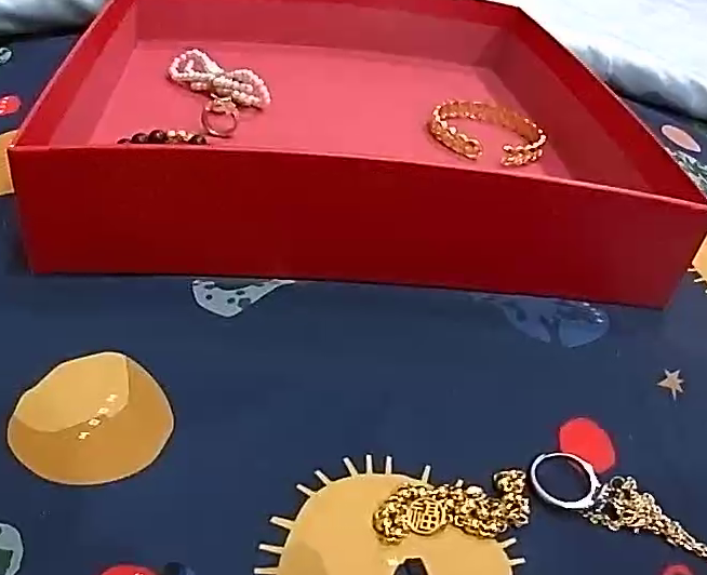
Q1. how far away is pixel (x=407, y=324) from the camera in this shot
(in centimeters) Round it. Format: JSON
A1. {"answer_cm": 21}

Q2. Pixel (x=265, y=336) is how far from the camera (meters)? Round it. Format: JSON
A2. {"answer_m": 0.20}

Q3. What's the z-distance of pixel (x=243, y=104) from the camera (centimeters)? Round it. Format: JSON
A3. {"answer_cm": 32}

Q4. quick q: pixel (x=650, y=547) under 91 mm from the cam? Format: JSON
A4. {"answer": false}

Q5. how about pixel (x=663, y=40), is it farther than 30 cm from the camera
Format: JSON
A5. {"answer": true}

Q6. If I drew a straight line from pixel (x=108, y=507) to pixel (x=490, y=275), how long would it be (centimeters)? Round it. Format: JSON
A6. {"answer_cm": 14}

